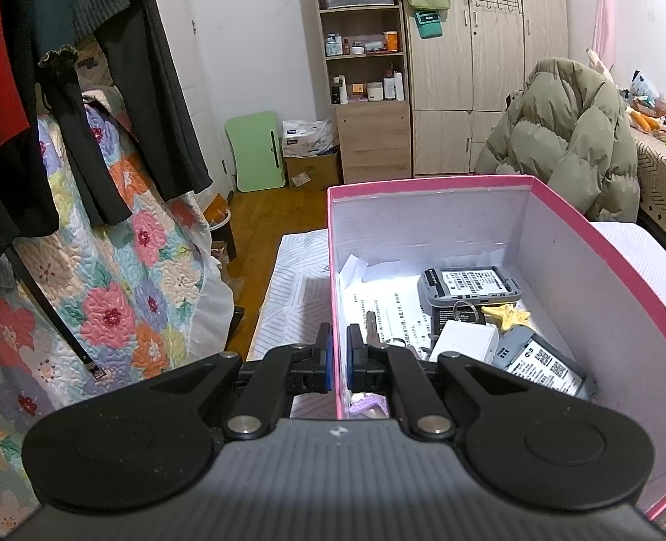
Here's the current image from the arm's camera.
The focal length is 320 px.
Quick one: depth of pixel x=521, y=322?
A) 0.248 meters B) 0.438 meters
A

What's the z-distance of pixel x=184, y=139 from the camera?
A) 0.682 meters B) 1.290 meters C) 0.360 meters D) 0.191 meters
A

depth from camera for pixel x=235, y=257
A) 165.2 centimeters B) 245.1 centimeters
A

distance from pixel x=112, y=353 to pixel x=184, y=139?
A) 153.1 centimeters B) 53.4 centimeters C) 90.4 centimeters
B

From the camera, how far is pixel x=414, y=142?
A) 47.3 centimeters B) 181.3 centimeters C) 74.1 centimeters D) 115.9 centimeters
B

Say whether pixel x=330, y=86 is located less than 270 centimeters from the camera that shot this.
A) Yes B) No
A

